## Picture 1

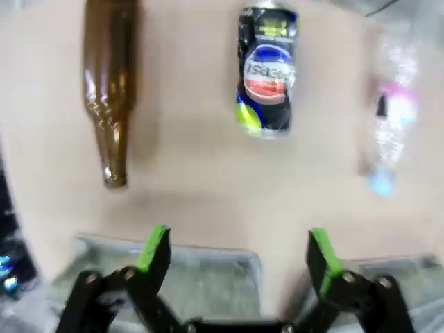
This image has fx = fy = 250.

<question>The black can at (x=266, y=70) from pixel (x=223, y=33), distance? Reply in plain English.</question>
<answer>A straight line from the black can at (x=266, y=70) to pixel (x=223, y=33) would be 2.7 inches long.</answer>
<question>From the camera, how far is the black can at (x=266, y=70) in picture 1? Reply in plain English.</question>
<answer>In camera coordinates, the black can at (x=266, y=70) in picture 1 has a depth of 7.7 inches.</answer>
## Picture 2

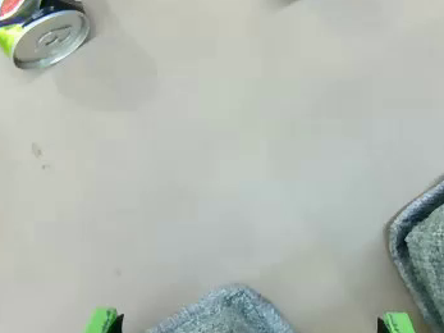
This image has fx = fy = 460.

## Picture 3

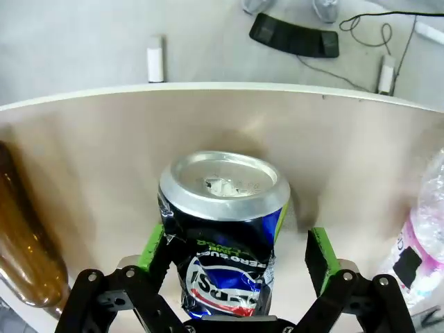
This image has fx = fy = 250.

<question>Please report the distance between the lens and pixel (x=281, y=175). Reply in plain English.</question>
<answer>The camera depth at pixel (x=281, y=175) is 4.2 inches.</answer>
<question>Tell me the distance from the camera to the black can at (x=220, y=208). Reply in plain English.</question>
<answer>The range from the camera to the black can at (x=220, y=208) is 3.7 inches.</answer>
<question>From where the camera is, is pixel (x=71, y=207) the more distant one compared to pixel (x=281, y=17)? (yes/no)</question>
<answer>No.</answer>
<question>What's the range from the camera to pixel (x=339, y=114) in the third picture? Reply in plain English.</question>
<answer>The distance between the camera and pixel (x=339, y=114) in the third picture comes out to 4.2 inches.</answer>
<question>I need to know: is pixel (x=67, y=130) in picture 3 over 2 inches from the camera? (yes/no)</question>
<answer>Yes.</answer>
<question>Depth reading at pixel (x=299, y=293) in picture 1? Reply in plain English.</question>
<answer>The estimated depth of pixel (x=299, y=293) in picture 1 from the camera is 13.1 inches.</answer>
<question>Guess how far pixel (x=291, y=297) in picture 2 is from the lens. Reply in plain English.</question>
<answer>Measured from the camera, pixel (x=291, y=297) in picture 2 is 9.3 inches away.</answer>
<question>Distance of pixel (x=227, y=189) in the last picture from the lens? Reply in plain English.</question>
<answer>Measured from the camera, pixel (x=227, y=189) in the last picture is 4.2 inches away.</answer>
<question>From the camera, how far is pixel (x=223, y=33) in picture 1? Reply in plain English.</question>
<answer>The camera sees pixel (x=223, y=33) in picture 1 at a depth of 8.8 inches.</answer>
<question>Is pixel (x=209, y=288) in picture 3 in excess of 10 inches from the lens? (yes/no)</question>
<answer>No.</answer>
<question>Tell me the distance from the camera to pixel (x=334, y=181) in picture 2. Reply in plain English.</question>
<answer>Pixel (x=334, y=181) in picture 2 sits 9.6 inches from the camera.</answer>
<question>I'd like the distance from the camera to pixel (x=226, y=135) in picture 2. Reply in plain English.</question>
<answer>Looking through the camera, pixel (x=226, y=135) in picture 2 is about 10.2 inches away.</answer>
